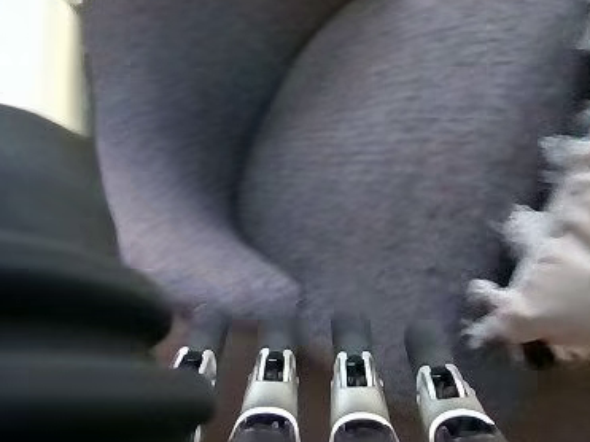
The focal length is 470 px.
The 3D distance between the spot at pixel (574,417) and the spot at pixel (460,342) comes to 343 millimetres.
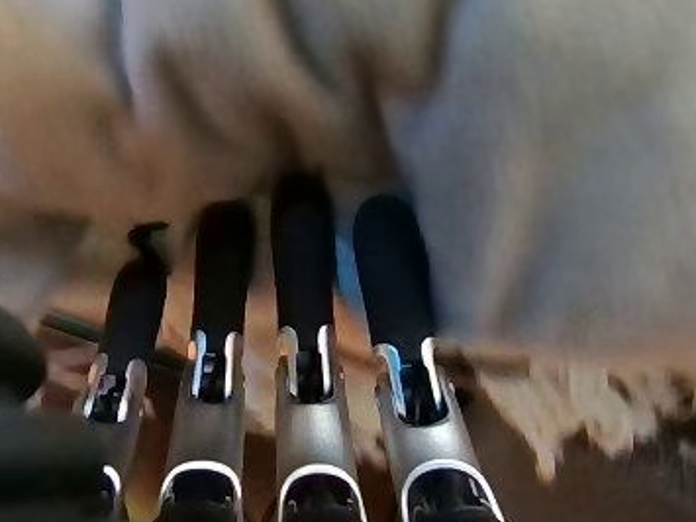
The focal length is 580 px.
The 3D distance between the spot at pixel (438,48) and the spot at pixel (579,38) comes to 17 millimetres.
